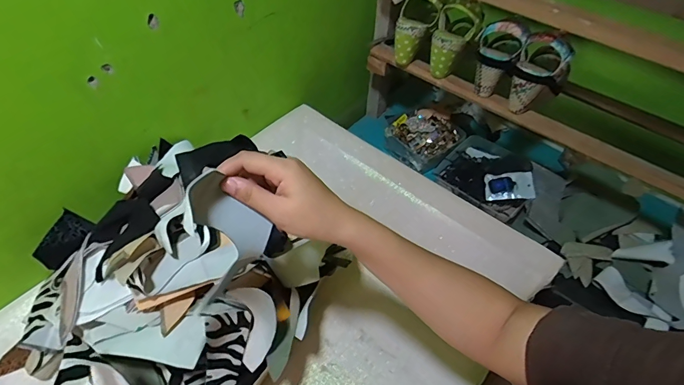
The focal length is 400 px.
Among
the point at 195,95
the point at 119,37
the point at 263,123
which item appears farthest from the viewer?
the point at 263,123

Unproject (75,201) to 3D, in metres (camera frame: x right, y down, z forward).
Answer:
(-0.390, 0.013, 0.580)

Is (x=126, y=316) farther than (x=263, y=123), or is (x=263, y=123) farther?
(x=263, y=123)

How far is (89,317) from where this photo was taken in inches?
18.65

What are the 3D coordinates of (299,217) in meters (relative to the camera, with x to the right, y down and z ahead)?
(-0.036, 0.021, 0.335)

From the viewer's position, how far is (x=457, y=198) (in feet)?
2.456

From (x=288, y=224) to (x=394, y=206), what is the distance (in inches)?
16.59

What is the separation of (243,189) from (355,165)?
47.6cm

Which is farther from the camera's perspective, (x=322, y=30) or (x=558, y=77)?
(x=322, y=30)

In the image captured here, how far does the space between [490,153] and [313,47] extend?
0.485m

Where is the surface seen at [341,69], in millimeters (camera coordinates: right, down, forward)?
(-2, -298, 958)

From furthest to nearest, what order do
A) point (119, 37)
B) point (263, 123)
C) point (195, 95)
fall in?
point (263, 123), point (195, 95), point (119, 37)

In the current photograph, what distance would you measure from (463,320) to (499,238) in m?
0.355

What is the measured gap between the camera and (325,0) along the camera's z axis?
2.693ft

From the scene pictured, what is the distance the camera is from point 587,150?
2.290 ft

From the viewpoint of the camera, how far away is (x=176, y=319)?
17.53 inches

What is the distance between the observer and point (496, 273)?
67.0cm

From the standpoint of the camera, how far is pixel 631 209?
0.844m

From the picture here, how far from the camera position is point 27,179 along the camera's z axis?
51.3 centimetres

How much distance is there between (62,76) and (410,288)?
490 mm

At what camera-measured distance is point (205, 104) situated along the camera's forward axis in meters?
0.700

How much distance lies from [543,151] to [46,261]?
1056 millimetres

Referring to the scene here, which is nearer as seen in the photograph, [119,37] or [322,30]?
[119,37]
